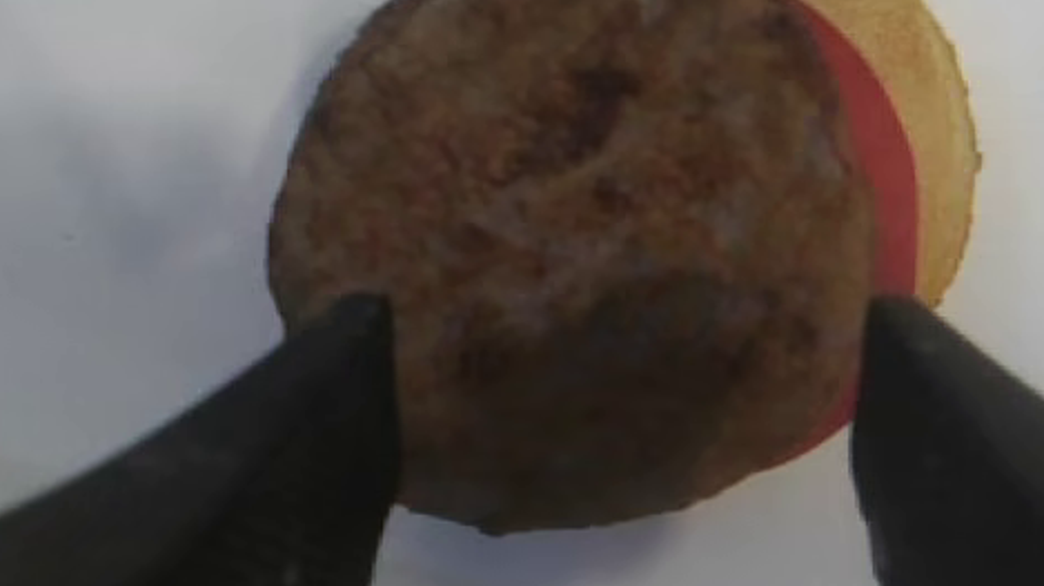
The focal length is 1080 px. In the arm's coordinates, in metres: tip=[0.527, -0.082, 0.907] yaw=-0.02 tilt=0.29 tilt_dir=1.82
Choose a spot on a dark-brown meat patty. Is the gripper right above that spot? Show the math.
Dark-brown meat patty: at (573, 232)
Where the gripper would land: (645, 303)
Offset right in the image: about -0.010 m
Offset up in the image: about 0.010 m
Image right, in the arm's axes = (cos(yaw), sin(yaw)) = (cos(-0.02), sin(-0.02)) = (1.000, -0.020)
Image up, in the arm's axes = (-sin(yaw), cos(yaw)) = (0.020, 1.000)
Move = offset right * image right + offset up * image up = -0.010 * (1.000, -0.020) + 0.010 * (0.020, 1.000) = (-0.010, 0.010) m
Goal = tip + move = (0.527, -0.082) + (-0.010, 0.010) = (0.517, -0.072) m
Length of the move = sqrt((-0.010)^2 + 0.010^2) = 0.014 m
Lined up (within 0.02 m)? 0.014 < 0.02, so yes
